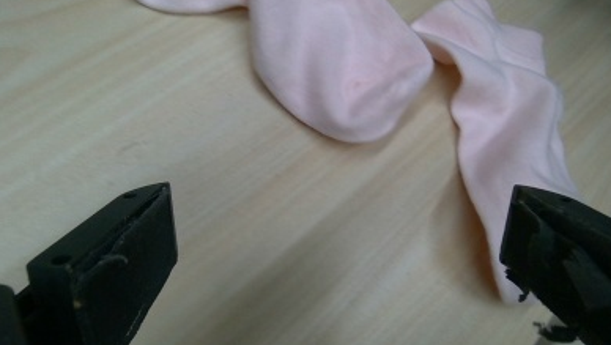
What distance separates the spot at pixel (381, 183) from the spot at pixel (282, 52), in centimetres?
7.7 centimetres
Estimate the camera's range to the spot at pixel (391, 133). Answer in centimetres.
17.2 centimetres
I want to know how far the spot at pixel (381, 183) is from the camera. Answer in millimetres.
162 millimetres
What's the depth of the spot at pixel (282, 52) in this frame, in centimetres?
16.0 centimetres
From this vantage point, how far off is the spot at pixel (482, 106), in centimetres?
18.3 centimetres
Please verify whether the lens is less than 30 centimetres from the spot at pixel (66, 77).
yes
